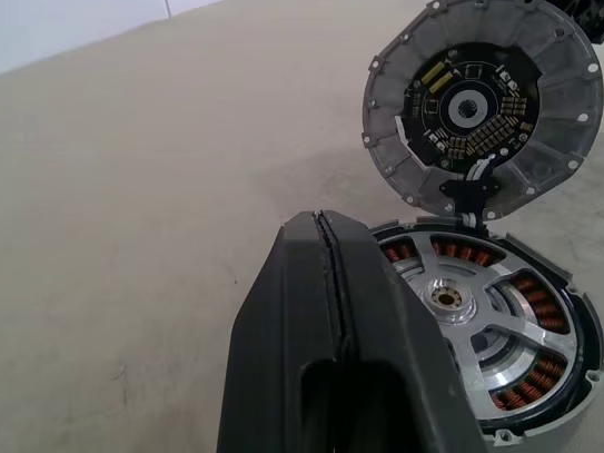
(1) Can you estimate how wide the lid actually is? Round it.
Solution: 9 cm.
(2) please estimate depth for the lid
Round it.
Solution: 17 cm.
